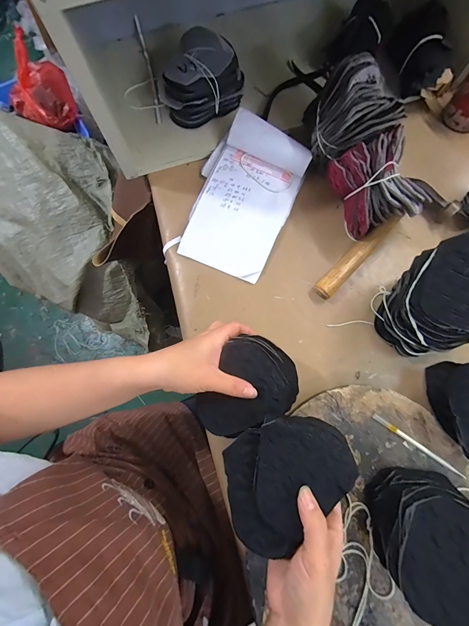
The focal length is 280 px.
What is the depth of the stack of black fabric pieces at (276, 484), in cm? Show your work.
Edge pixels: (288, 416), (288, 559)
Actual size ≈ 14.3 cm
Size in the image = 559 - 416 = 143 px
Distance = focal length · actual size / size in the image = 280 · 14.3 / 143 = 28.0 cm
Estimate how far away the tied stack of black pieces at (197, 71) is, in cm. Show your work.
Edge pixels: (198, 25), (198, 128)
Actual size ≈ 16.2 cm
Size in the image = 128 - 25 = 103 px
Distance = focal length · actual size / size in the image = 280 · 16.2 / 103 = 44.0 cm
